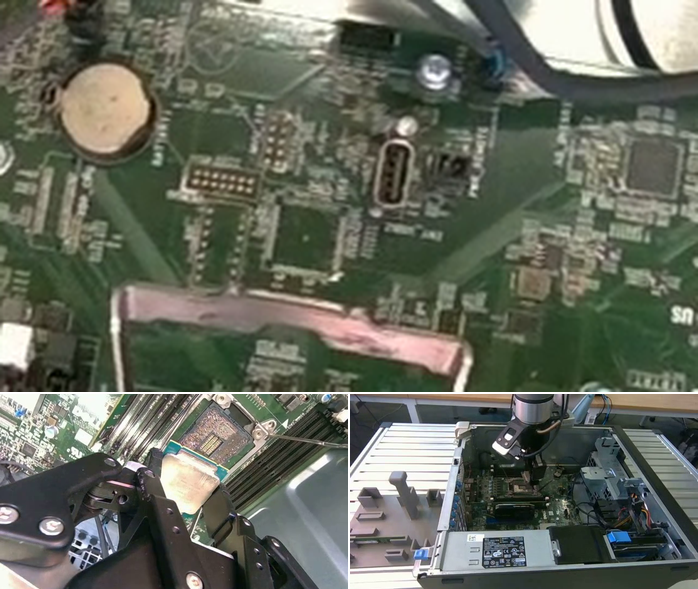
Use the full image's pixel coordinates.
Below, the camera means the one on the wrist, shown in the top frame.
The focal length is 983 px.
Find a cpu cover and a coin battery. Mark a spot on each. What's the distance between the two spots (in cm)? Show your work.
Cpu cover: pixel (290, 388), depth ≈ 21.6 cm
Coin battery: pixel (107, 107), depth ≈ 21.5 cm
Offset across the image ≈ 7.4 cm
Depth offset = 21.6 - 21.5 = 0.1 cm
Straight-line distance = √(offset across the image² + depth offset²) = √(7.4² + 0.1²) = 7.4 cm
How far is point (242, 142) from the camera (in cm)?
22.1
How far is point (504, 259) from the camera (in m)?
0.218
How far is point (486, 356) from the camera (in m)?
0.216
